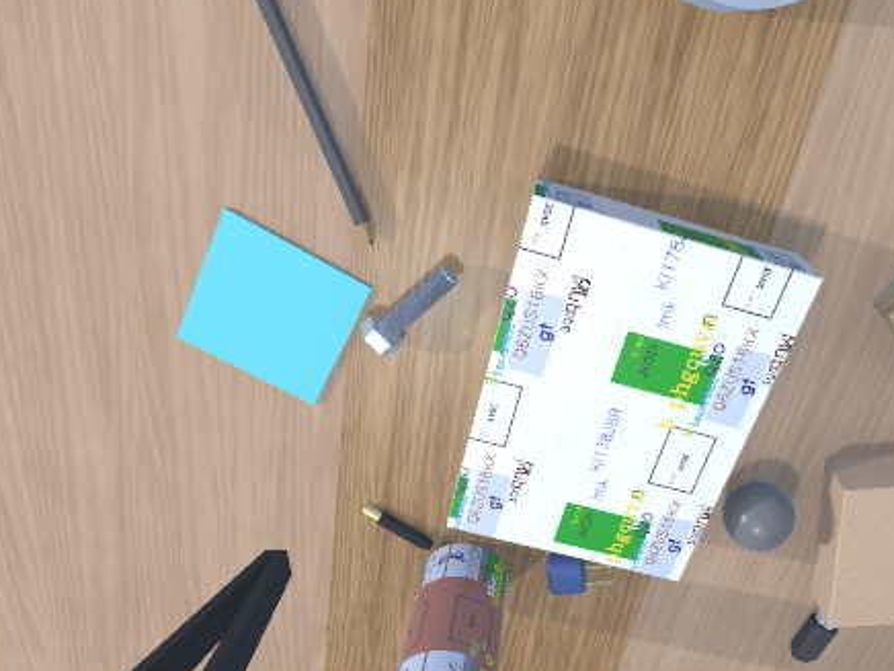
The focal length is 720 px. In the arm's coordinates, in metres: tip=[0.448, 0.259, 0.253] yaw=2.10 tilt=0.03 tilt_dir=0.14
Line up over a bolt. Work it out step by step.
Bolt: at (407, 312)
Spot straight below the gripper: (585, 222)
Gap right in the image ≈ -0.087 m
Gap up in the image ≈ -0.052 m
Image right, in the arm's axes = (cos(yaw), sin(yaw)) = (cos(2.10), sin(2.10)) = (-0.505, 0.863)
Image up, in the arm's axes = (-sin(yaw), cos(yaw)) = (-0.863, -0.505)
Move = gap right · image right + gap up · image up = -0.087 · (-0.505, 0.863) + (-0.052) · (-0.863, -0.505) = (0.089, -0.049) m
New position = tip + move = (0.448, 0.259) + (0.089, -0.049) = (0.537, 0.210) m
Distance to move = √(0.089² + (-0.049)²) = 0.102 m
Lined up before the move (within 0.02 m)? 0.102 ≥ 0.02, so no
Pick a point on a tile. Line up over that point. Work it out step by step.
Tile: at (271, 306)
Spot straight below the gripper: (585, 222)
Gap right in the image ≈ -0.160 m
Gap up in the image ≈ -0.054 m
Image right, in the arm's axes = (cos(yaw), sin(yaw)) = (cos(2.10), sin(2.10)) = (-0.505, 0.863)
Image up, in the arm's axes = (-sin(yaw), cos(yaw)) = (-0.863, -0.505)
Move = gap right · image right + gap up · image up = -0.160 · (-0.505, 0.863) + (-0.054) · (-0.863, -0.505) = (0.127, -0.111) m
New position = tip + move = (0.448, 0.259) + (0.127, -0.111) = (0.575, 0.148) m
Distance to move = √(0.127² + (-0.111)²) = 0.169 m
Lined up before the move (within 0.02 m)? 0.169 ≥ 0.02, so no
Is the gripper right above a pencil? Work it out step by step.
Pencil: at (296, 68)
Spot straight below the gripper: (585, 222)
Gap right in the image ≈ -0.127 m
Gap up in the image ≈ 0.058 m
Image right, in the arm's axes = (cos(yaw), sin(yaw)) = (cos(2.10), sin(2.10)) = (-0.505, 0.863)
Image up, in the arm's axes = (-sin(yaw), cos(yaw)) = (-0.863, -0.505)
Move = gap right · image right + gap up · image up = -0.127 · (-0.505, 0.863) + 0.058 · (-0.863, -0.505) = (0.014, -0.139) m
New position = tip + move = (0.448, 0.259) + (0.014, -0.139) = (0.462, 0.120) m
Distance to move = √(0.014² + (-0.139)²) = 0.140 m
Lined up (within 0.02 m)? 0.140 ≥ 0.02, so no
